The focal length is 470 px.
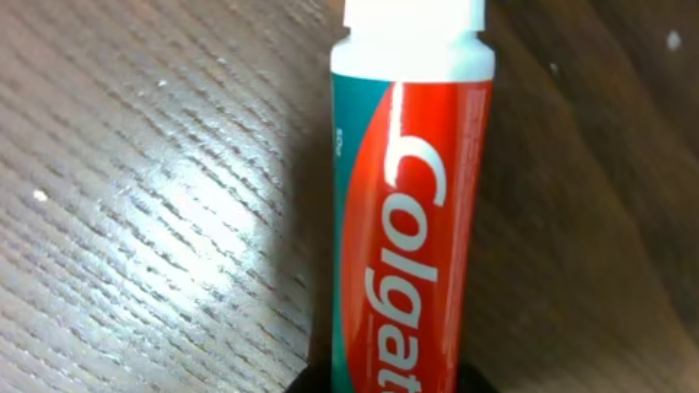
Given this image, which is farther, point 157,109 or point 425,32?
point 157,109

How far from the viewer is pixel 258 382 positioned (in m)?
0.10

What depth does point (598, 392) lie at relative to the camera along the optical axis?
96 millimetres

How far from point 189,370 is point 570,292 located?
80 millimetres

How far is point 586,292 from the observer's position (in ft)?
0.29

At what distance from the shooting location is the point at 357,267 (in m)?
0.07

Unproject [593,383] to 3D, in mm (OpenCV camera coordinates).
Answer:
(53, 40, 96)

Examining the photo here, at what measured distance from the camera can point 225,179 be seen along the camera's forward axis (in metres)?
0.09

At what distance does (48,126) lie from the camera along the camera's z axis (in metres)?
0.09

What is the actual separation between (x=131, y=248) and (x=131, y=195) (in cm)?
1.1

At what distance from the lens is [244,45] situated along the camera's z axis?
0.264 ft

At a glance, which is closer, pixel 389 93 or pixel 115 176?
pixel 389 93

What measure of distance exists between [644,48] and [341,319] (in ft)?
0.22

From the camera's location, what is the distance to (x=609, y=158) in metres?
0.08

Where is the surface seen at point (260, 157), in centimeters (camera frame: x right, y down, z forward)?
(-1.6, -0.7, 8.5)

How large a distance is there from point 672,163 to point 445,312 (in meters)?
0.05

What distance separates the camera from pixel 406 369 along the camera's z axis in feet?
0.23

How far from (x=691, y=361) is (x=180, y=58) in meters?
0.12

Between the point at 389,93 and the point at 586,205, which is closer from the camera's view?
the point at 389,93

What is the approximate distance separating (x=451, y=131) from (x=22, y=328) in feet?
0.31

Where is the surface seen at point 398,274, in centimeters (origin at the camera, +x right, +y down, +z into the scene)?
(0.7, 1.2, 6.9)
